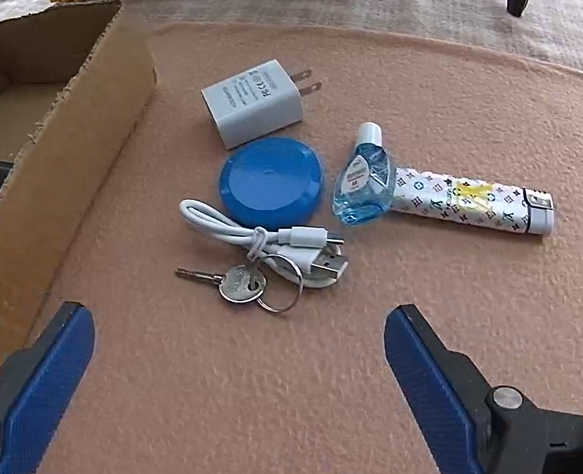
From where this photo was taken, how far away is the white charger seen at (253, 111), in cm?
21 cm

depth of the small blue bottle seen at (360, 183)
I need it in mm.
179 mm

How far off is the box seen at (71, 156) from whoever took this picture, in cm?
18 cm

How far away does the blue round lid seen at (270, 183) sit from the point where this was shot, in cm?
19 cm

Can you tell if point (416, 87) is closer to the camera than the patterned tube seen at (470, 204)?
no

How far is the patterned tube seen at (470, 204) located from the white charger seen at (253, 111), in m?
0.12 m

